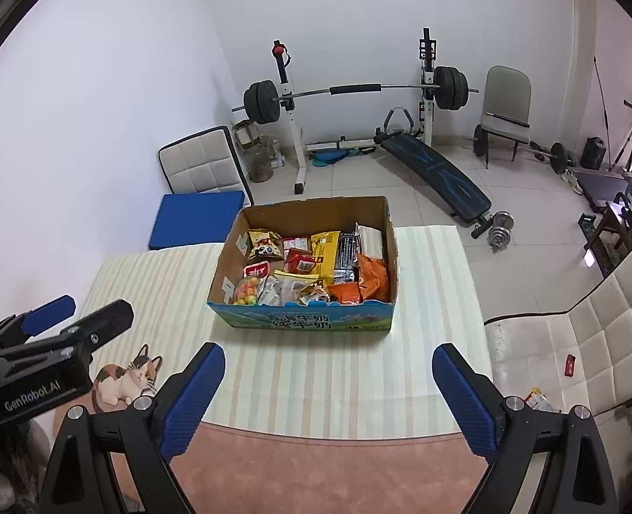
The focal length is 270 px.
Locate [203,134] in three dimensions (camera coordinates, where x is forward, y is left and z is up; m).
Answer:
(1.051, 0.507, 0.545)

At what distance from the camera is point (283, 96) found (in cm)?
159.3

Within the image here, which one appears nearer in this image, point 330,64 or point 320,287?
point 320,287

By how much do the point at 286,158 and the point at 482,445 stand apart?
2381 mm

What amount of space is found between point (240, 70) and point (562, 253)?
254.3 centimetres

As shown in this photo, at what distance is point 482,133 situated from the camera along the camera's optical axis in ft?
5.428

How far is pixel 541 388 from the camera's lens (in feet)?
1.663

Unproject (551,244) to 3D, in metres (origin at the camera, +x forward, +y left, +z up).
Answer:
(1.216, -1.452, 0.098)

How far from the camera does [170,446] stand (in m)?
0.061

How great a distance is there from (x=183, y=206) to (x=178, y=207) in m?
0.023

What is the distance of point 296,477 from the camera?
27.7cm

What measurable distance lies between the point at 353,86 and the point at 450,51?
828mm

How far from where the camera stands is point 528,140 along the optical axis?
4.627 ft

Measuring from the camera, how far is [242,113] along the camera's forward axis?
1.868m

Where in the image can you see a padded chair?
[594, 336]

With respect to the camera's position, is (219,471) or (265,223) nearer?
(219,471)

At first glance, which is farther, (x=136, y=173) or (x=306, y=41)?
(x=306, y=41)

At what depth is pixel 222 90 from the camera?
1.593 m
